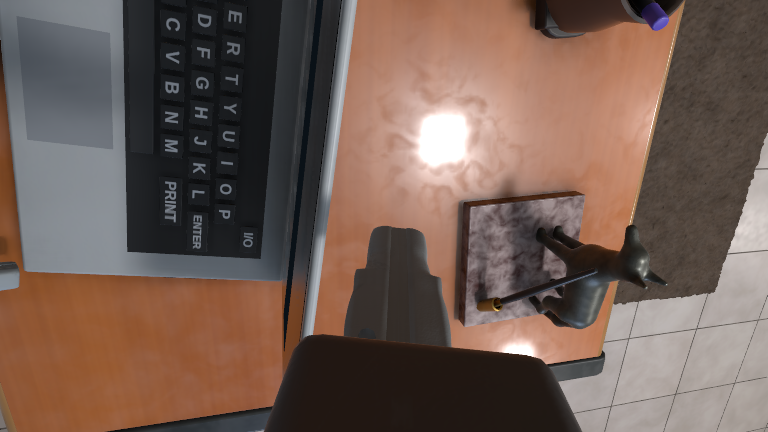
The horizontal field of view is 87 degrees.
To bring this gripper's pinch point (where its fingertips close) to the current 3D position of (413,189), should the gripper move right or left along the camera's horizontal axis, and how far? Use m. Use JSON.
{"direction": "right", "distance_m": 0.029}

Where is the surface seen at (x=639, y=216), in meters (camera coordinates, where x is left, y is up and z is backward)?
(-0.949, -0.002, -1.509)

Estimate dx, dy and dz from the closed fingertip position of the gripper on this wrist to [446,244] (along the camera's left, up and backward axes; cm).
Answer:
(-7.2, -2.3, -33.6)

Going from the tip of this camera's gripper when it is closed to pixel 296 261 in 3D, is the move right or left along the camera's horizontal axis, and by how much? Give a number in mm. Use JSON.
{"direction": "left", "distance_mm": 63}

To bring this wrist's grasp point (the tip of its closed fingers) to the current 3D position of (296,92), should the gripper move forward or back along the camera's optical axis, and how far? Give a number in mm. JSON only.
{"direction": "forward", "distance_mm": 227}

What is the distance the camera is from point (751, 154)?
60.60 inches

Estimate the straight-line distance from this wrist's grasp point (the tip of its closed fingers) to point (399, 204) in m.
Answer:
0.305

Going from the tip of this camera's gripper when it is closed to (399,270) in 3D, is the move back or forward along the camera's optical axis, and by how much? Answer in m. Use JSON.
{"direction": "back", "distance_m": 0.037}

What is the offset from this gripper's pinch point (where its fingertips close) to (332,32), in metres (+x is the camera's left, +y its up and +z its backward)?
(0.028, 0.093, -0.011)

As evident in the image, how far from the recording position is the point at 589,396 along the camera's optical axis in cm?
178.3

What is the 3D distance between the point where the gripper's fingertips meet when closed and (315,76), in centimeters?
13.4

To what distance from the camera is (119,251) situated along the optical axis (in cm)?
40.4

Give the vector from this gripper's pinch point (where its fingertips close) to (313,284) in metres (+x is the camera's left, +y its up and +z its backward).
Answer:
(0.038, -0.020, -0.023)

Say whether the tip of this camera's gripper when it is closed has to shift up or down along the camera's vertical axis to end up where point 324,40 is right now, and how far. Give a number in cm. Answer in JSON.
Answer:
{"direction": "up", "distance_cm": 10.4}

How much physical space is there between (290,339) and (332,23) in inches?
7.39

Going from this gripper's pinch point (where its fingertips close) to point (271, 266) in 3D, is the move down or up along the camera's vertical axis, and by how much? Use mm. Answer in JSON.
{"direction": "down", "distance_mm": 43}

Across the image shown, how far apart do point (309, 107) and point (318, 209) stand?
0.115 metres

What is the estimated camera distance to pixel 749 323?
6.171 feet

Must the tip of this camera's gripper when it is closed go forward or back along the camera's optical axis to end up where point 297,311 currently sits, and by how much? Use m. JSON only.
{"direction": "forward", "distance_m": 0.062}

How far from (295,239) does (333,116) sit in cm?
14.4
